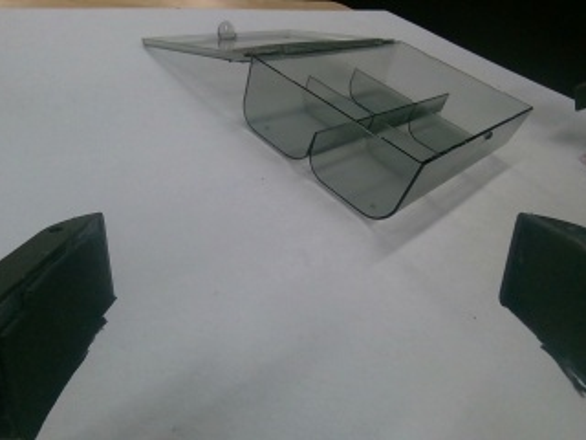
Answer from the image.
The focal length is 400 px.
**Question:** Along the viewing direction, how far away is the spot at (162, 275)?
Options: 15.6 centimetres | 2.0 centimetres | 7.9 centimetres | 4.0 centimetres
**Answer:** 15.6 centimetres

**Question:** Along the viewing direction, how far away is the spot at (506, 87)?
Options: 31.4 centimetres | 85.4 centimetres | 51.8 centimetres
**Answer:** 51.8 centimetres

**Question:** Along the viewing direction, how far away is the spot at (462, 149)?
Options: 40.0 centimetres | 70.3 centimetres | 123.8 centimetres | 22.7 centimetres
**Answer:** 22.7 centimetres

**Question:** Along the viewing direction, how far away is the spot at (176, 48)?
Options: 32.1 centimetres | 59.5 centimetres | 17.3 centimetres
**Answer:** 32.1 centimetres

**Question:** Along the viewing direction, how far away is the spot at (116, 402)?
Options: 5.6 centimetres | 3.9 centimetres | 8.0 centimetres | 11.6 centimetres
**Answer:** 11.6 centimetres

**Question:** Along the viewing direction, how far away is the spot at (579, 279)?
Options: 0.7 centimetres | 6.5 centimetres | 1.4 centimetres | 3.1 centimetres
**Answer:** 6.5 centimetres

